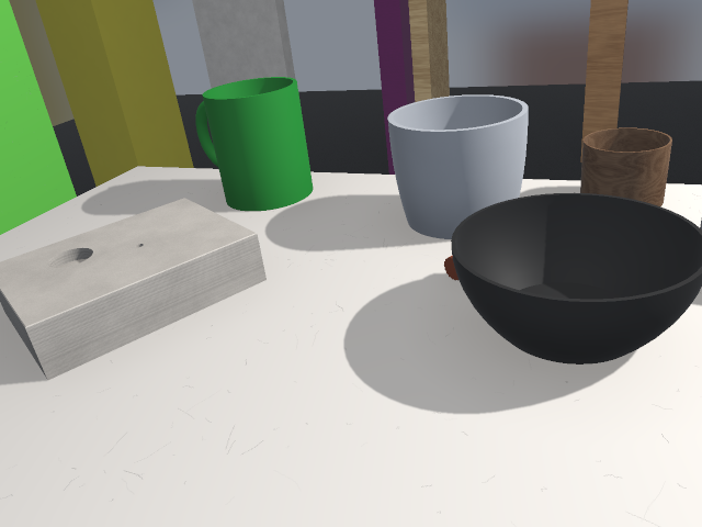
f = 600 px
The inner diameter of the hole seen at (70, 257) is 0.026 m.
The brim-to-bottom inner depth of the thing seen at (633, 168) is 0.040 m.
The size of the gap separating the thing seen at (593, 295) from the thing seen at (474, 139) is 0.046 m.
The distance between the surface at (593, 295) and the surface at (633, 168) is 0.119 m.
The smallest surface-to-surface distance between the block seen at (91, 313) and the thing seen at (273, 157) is 0.053 m.
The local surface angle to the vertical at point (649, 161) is 0°.
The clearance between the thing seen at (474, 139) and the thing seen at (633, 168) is 0.041 m.
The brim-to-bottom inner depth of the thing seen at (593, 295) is 0.044 m.
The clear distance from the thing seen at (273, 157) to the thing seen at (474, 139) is 0.090 m.
